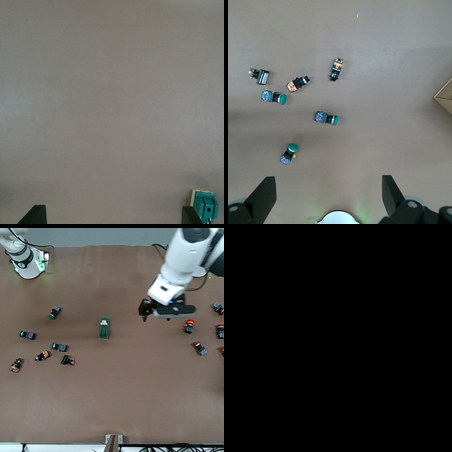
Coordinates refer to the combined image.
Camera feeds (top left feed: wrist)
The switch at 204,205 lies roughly 36.2 cm from the fingertips.
